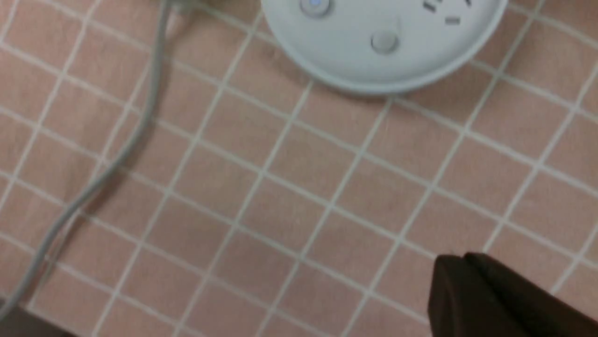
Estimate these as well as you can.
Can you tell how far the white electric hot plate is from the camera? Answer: The white electric hot plate sits 8.8 in from the camera.
